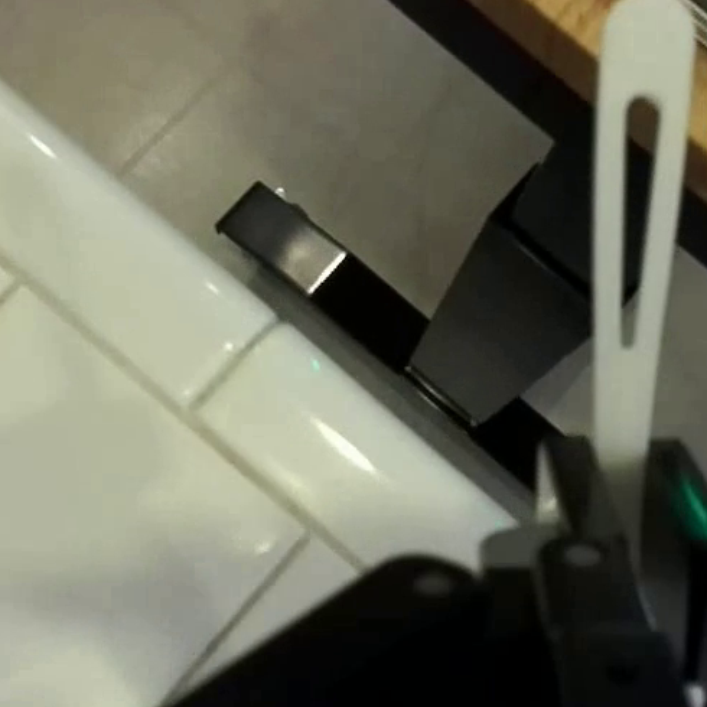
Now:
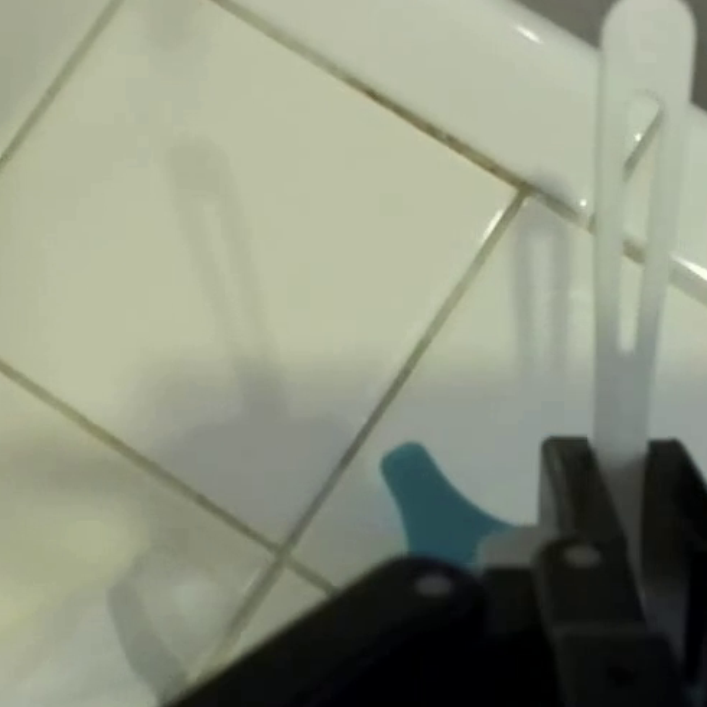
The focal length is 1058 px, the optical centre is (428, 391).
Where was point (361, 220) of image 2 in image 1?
out of view
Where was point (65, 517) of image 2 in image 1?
out of view
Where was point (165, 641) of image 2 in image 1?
out of view
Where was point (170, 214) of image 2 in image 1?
out of view
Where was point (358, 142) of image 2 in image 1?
out of view
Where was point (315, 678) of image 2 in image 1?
on the gripper
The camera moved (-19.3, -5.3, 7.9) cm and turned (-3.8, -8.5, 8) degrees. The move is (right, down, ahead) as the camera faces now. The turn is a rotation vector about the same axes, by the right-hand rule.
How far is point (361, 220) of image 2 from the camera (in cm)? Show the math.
Same point in image 1: out of view, so can't triangulate
Depth by eye ≈ 25.6 cm
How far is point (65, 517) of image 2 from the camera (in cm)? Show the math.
Same point in image 1: out of view, so can't triangulate
Depth by eye ≈ 25.1 cm
